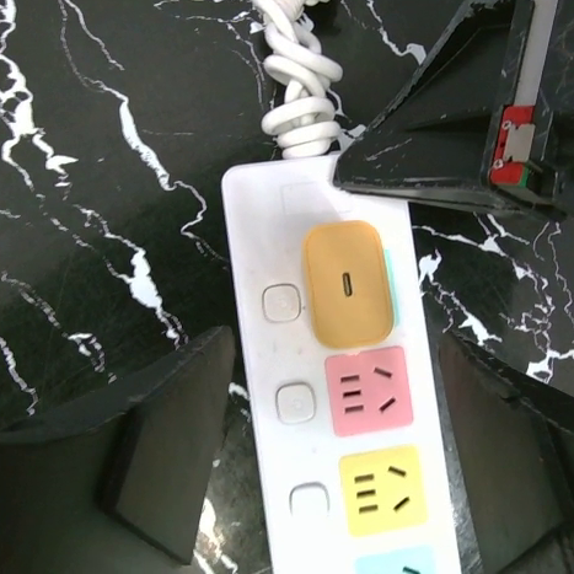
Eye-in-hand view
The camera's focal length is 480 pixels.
Input: Does the TCP fall short of the power strip seen at (338,368) after 8mm along its heading? (yes/no)
Output: Yes.
